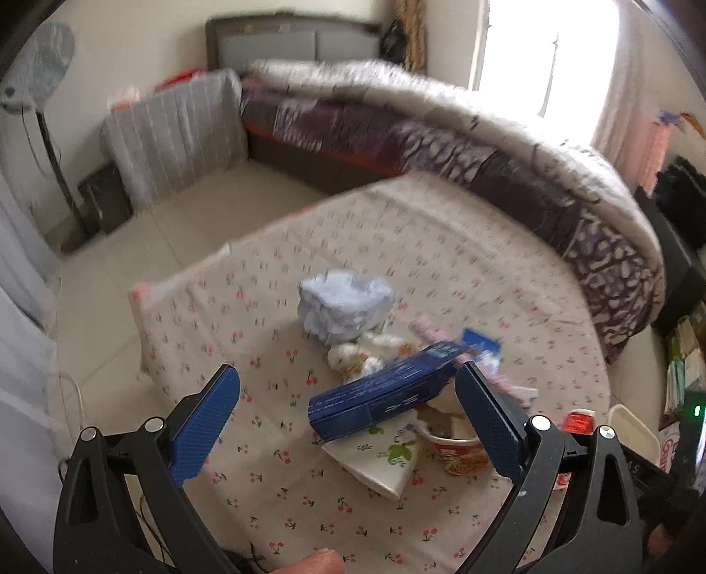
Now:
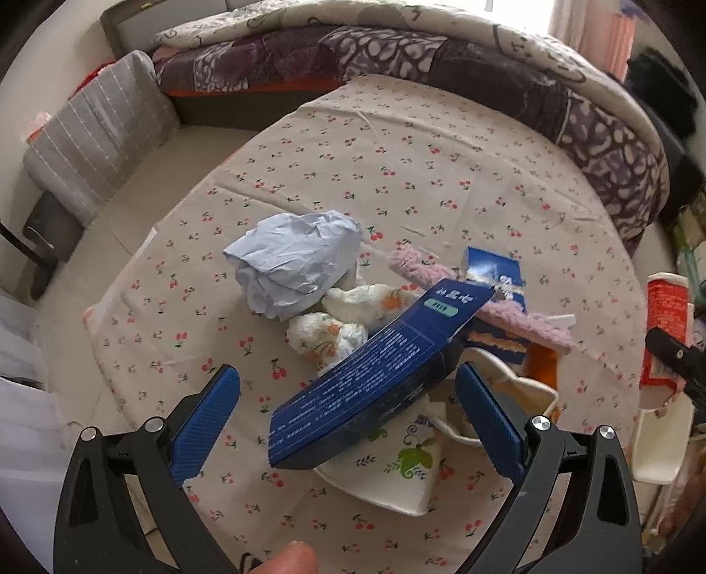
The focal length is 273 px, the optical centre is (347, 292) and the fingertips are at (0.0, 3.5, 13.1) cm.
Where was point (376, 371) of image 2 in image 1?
[389, 380]
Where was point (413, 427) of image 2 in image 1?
[402, 431]
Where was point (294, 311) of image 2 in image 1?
[338, 340]
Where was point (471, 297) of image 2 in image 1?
[457, 349]
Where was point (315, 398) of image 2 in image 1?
[345, 391]
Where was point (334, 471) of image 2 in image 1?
[339, 449]
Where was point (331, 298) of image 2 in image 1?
[364, 339]
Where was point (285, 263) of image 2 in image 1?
[343, 305]
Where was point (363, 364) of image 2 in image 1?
[380, 377]
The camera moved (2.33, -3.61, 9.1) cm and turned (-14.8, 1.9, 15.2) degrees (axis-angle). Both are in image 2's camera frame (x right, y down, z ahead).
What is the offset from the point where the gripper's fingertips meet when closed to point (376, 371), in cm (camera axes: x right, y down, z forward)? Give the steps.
In image 1: (389, 380)
Lens distortion: small
With the camera's turn undone = (389, 380) rotated by (14.8, -1.9, -15.2) degrees = (390, 295)
Parallax in y = 295 - 371 = -76 px
Pixels from centre = 295 - 292 = 3 px
Depth = (focal length * move down - pixels from centre * move ahead) / parallax = (273 * (-3.61) - 3 * 9.1) / (-76) = (-985.53 - 27.3) / (-76) = -1012.83 / (-76) = 13.3 cm
Right of the camera: about 1.4 cm
Down from the camera: about 4.0 cm
Offset = (right, down, depth) - fingertips = (1.4, 4.0, 13.3) - (0.0, 3.5, 13.1) = (1.4, 0.5, 0.2) cm
Would the fingertips close on that exact spot? yes
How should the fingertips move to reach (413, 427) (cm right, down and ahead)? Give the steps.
In image 1: (402, 431)
Lens distortion: significant, but it mostly cancels in the depth
With the camera's turn undone = (402, 431) rotated by (14.8, -1.9, -15.2) degrees = (411, 335)
Parallax in y = 335 - 427 = -92 px
Pixels from centre = 335 - 292 = 43 px
Depth = (focal length * move down - pixels from centre * move ahead) / parallax = (273 * (-3.61) - 43 * 9.1) / (-92) = (-985.53 - 391.3) / (-92) = -1376.83 / (-92) = 15.0 cm
Right of the camera: about 4.0 cm
Down from the camera: about 8.3 cm
Offset = (right, down, depth) - fingertips = (4.0, 8.3, 15.0) - (0.0, 3.5, 13.1) = (4.0, 4.8, 1.9) cm
Would the fingertips close on that exact spot? no
